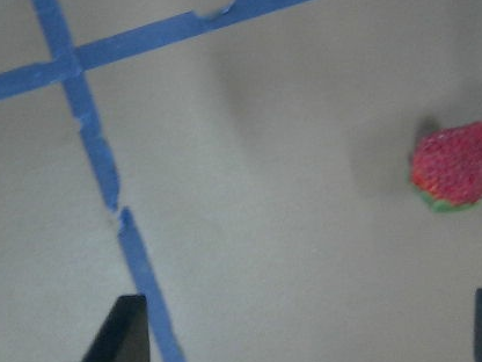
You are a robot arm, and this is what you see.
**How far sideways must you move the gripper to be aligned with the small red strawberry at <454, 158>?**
5.9 cm to the right.

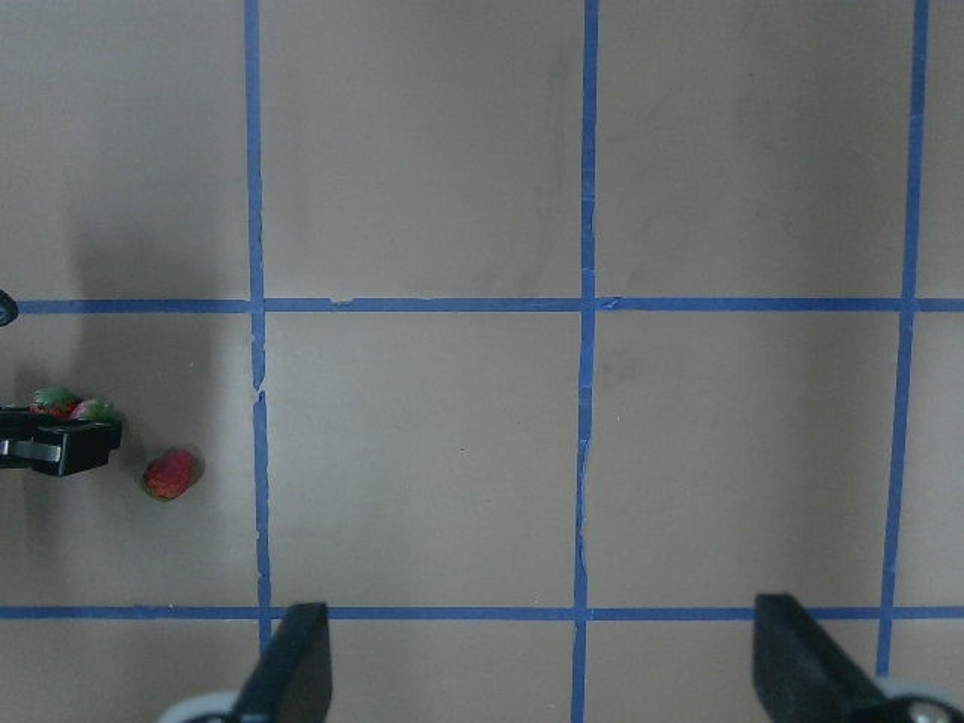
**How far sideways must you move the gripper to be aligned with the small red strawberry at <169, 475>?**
24.2 cm to the left.

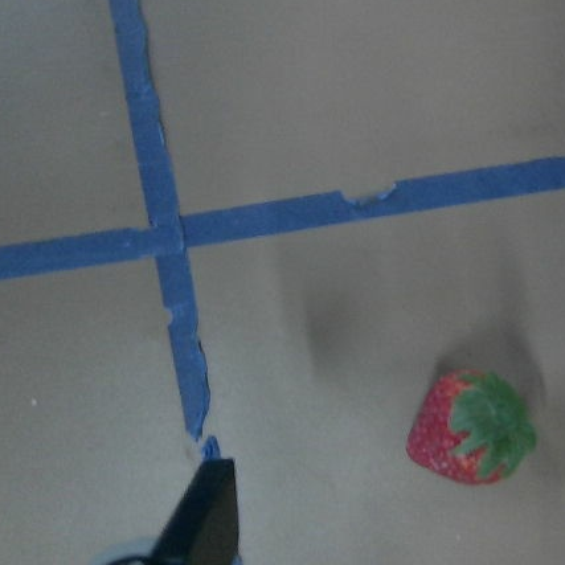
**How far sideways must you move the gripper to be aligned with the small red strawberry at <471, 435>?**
1.4 cm to the right.

